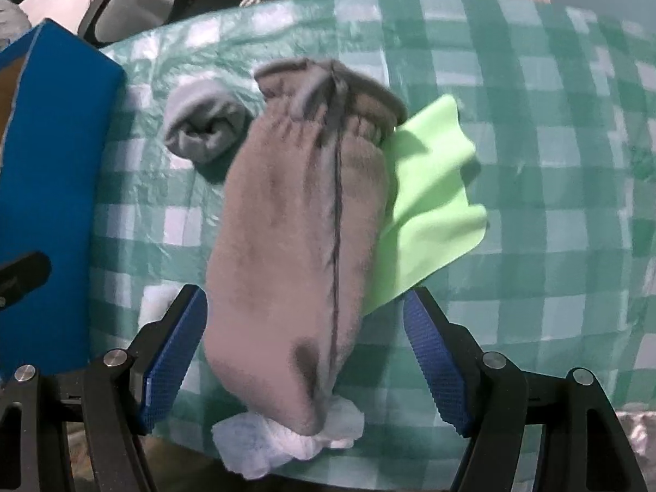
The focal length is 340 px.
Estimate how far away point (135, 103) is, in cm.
27.8
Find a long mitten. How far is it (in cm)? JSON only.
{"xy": [307, 177], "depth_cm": 16.9}
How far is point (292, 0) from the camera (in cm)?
25.0
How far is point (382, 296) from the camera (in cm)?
19.6
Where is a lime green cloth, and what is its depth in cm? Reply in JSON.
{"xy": [431, 224], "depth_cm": 18.9}
